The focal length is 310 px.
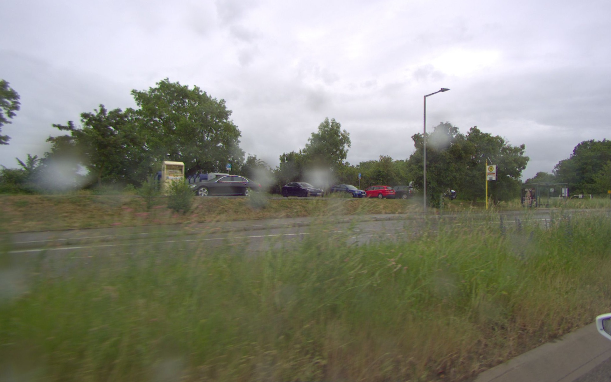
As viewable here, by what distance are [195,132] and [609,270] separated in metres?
30.7

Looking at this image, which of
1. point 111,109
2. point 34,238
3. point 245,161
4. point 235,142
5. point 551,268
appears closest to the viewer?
point 34,238

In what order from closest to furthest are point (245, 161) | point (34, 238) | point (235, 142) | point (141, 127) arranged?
point (34, 238)
point (141, 127)
point (235, 142)
point (245, 161)

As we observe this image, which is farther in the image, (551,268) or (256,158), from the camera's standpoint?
(256,158)

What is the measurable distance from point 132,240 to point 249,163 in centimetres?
2267

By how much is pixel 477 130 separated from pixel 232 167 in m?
22.4

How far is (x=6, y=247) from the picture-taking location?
752cm

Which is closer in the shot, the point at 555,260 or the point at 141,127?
the point at 555,260

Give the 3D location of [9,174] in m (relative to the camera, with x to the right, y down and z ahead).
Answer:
(-19.40, -1.16, 20.34)

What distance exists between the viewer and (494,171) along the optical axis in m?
27.2

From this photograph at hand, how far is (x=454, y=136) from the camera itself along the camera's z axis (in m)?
24.6

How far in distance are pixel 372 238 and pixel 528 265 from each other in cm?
253

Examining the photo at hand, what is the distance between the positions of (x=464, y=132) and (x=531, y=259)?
83.1 feet

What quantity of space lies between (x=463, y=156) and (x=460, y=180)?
4.73 m

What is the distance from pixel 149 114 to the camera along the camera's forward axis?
27.0 m

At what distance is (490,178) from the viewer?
2774 centimetres

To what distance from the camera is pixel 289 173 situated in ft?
116

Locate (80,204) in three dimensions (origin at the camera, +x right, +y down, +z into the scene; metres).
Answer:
(-8.42, 0.39, 11.63)

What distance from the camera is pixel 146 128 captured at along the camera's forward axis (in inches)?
1093

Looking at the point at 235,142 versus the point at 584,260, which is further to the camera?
the point at 235,142

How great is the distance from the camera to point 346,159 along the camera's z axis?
70722 mm

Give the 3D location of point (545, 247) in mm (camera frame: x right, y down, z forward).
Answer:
(4242, 934, 5589)

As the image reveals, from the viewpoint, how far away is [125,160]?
27152 millimetres
